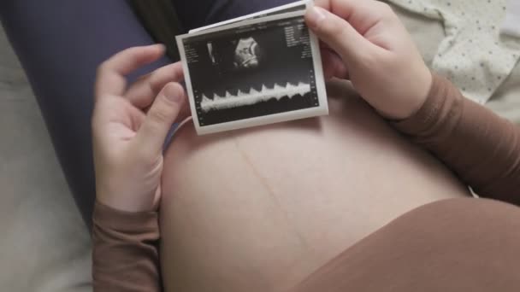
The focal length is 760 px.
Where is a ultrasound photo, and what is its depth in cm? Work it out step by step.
Location: (253, 73)
Edge pixels: (186, 81), (320, 64)
Apparent size = sqrt((320 - 186)**2 + (81 - 64)**2) = 135 px
Actual size ~ 10.8 cm
Distance = focal length * actual size / apparent size = 760 * 10.8 / 135 = 60.8 cm
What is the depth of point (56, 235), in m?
0.762
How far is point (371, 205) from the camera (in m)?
0.598
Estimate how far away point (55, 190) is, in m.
0.784
